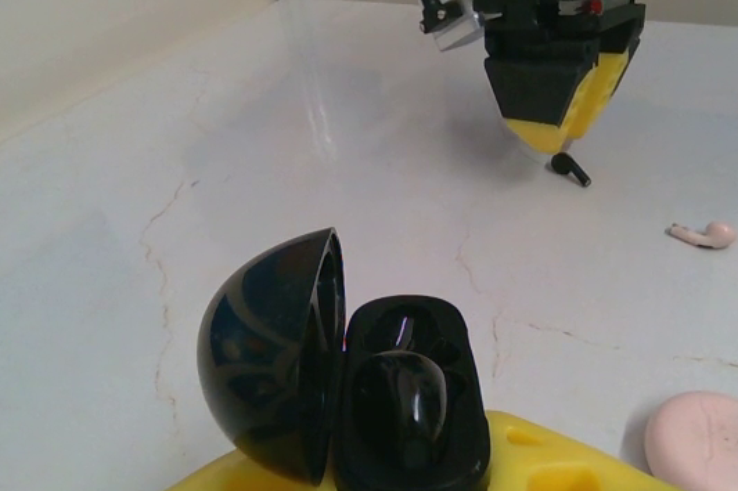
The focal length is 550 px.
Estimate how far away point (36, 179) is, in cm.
42.5
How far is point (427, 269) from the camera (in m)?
0.308
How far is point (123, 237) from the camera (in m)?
0.355
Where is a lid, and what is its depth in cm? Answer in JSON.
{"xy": [273, 327], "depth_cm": 6.9}
